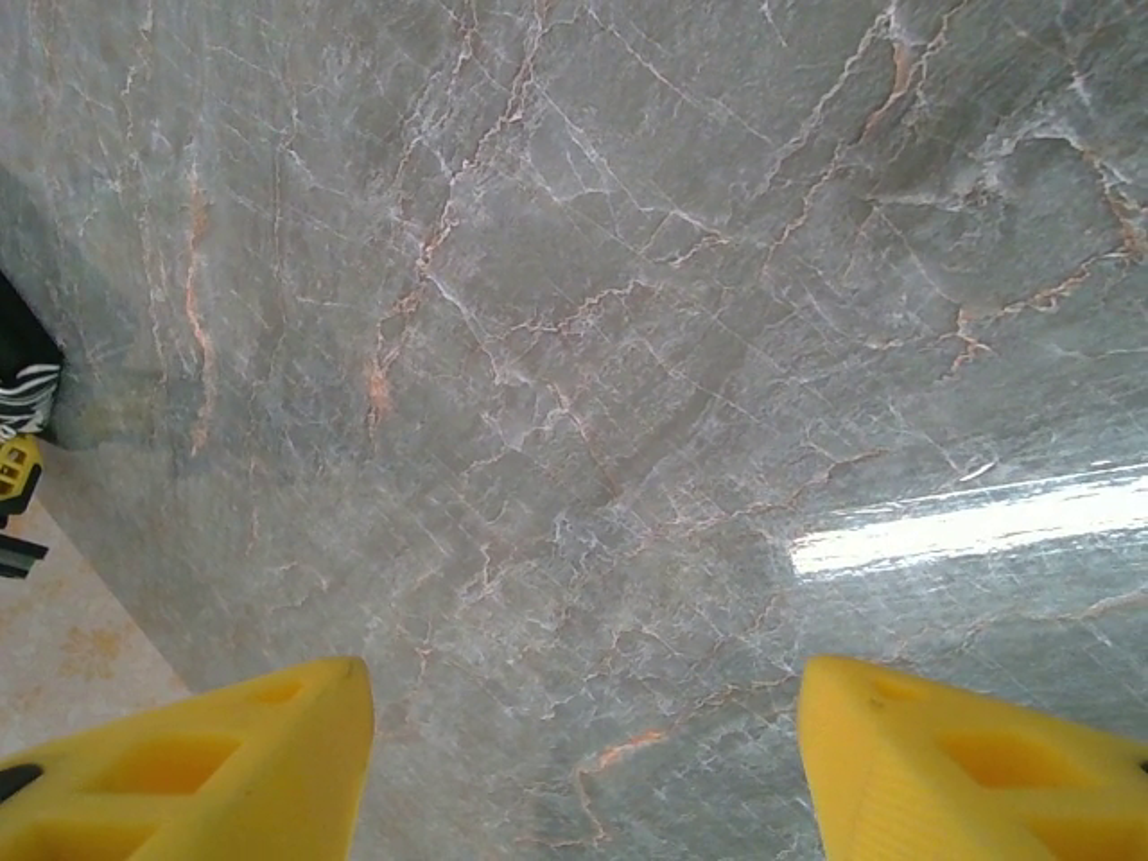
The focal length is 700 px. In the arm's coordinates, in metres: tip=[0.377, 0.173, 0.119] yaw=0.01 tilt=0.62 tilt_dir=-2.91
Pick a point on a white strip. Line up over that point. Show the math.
White strip: at (1010, 515)
Spot straight below the gripper: (827, 383)
Gap right in the image ≈ 0.044 m
Gap up in the image ≈ -0.019 m
Image right, in the arm's axes = (cos(yaw), sin(yaw)) = (cos(0.01), sin(0.01)) = (1.000, 0.010)
Image up, in the arm's axes = (-sin(yaw), cos(yaw)) = (-0.010, 1.000)
Move = gap right × image right + gap up × image up = 0.044 × (1.000, 0.010) + (-0.019) × (-0.010, 1.000) = (0.044, -0.019) m
Target = tip + move = (0.377, 0.173) + (0.044, -0.019) = (0.421, 0.154) m
Length of the move = √(0.044² + (-0.019)²) = 0.048 m
Lined up before moving (within 0.02 m)? 0.048 ≥ 0.02, so no
